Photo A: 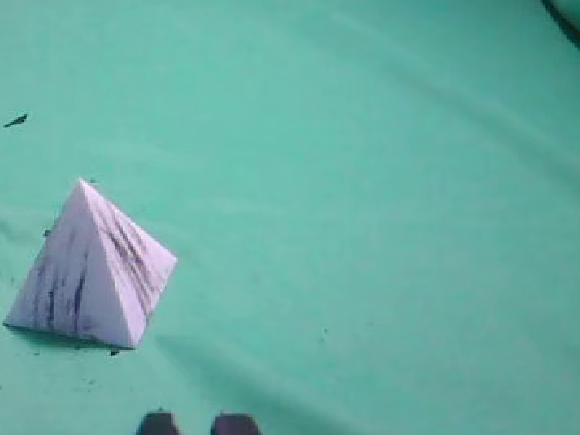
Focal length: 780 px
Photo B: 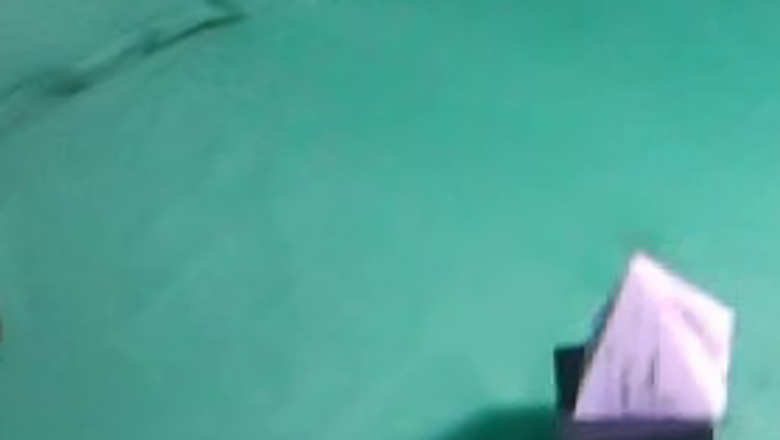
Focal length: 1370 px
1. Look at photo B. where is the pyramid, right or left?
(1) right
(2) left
1
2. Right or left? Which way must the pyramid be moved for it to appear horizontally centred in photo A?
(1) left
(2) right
2
